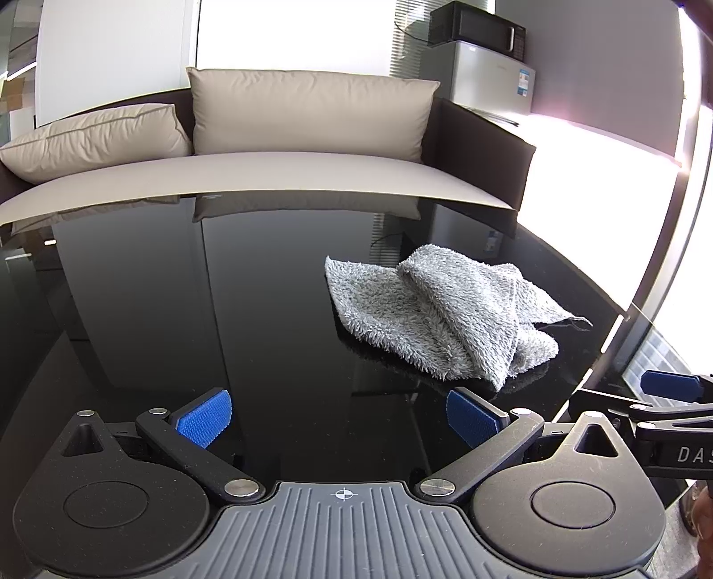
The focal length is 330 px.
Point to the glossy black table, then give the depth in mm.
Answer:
(223,311), 263 mm

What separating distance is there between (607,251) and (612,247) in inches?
1.32

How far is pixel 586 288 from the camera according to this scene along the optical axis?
359mm

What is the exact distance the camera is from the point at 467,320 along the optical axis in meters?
0.22

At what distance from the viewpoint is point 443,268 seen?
0.26m

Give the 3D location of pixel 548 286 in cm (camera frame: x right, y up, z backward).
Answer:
(24.9, 3.4, -34.8)

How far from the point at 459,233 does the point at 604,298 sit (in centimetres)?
23.1

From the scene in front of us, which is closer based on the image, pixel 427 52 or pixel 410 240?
pixel 410 240

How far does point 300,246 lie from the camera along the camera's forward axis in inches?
14.61

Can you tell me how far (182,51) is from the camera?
3.436 ft

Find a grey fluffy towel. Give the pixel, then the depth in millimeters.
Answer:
(438, 319), 239 millimeters

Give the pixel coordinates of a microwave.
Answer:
(477, 30)

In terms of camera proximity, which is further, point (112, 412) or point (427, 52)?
point (427, 52)

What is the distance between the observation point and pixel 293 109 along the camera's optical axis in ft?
3.45

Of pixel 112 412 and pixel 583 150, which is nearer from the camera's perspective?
pixel 112 412

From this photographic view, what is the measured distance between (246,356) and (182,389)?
0.05m

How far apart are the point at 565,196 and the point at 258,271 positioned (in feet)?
5.09

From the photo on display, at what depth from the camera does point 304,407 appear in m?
0.19

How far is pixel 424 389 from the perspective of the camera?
20.9cm

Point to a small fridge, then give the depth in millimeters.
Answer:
(487, 82), 1190 millimeters

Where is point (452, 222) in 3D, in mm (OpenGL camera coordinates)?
(173, 145, -492)
